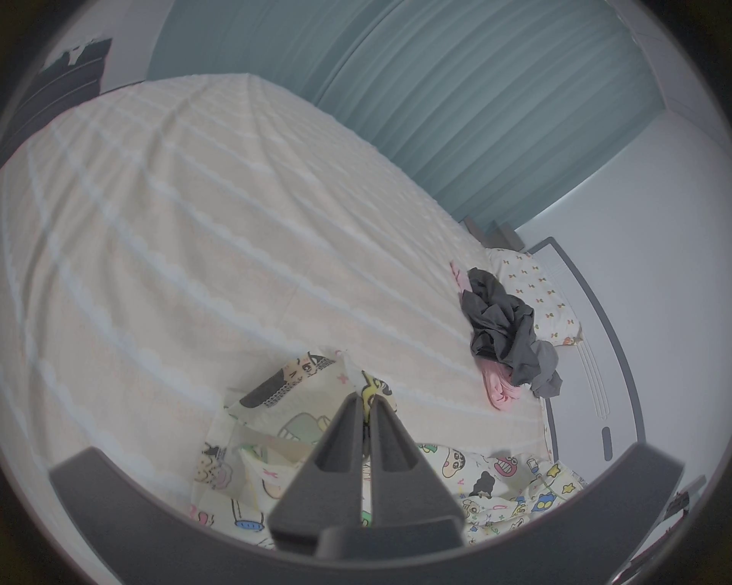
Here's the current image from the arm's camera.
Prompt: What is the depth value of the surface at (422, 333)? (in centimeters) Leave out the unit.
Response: 33.2

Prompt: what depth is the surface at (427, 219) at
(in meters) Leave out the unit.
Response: 0.694

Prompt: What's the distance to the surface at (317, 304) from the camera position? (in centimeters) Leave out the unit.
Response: 23.4

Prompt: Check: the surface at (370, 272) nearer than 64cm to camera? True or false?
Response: True

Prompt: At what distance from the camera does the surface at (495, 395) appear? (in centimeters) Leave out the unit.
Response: 35.7

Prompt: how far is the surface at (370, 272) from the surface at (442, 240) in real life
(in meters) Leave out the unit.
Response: 0.459

